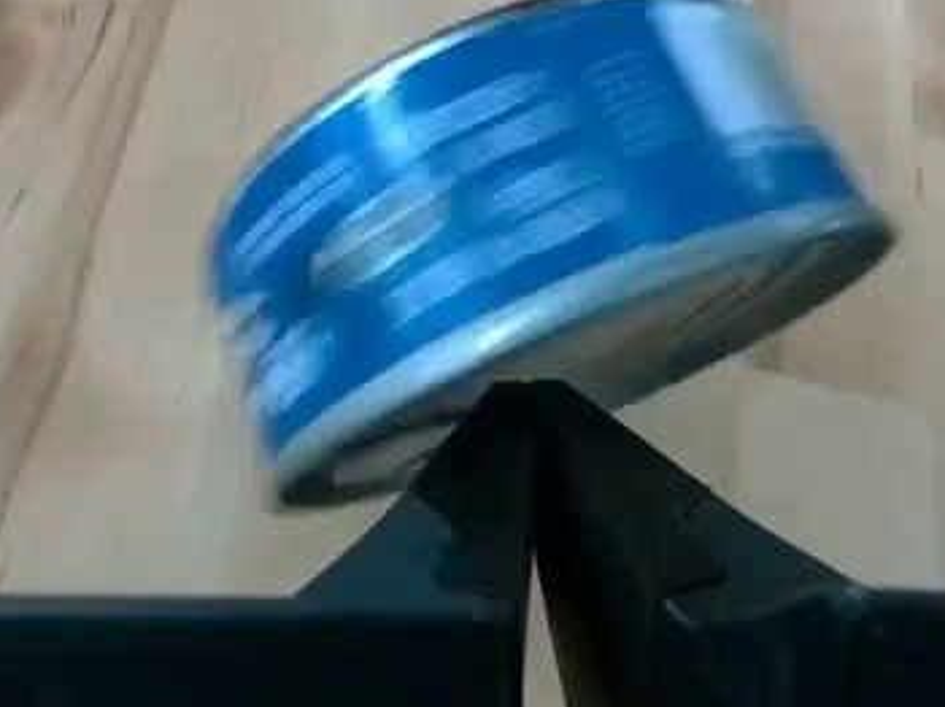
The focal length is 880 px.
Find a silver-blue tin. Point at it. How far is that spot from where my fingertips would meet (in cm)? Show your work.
Where the fingertips would meet: at (537, 424), depth ≈ 11.0 cm
Silver-blue tin: at (554, 206), depth ≈ 7.8 cm
Ahead = object depth - fingertip depth = 7.8 - 11.0 = -3.2 cm
Right of the fingertips ≈ -0.1 cm
Down from the fingertips ≈ -2.5 cm
Straight-line distance = √(ahead² + right² + down²) = √((-3.2)² + (-0.1)² + (-2.5)²) = 4.1 cm
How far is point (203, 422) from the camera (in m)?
0.145
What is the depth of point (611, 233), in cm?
7.7
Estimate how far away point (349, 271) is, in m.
0.084
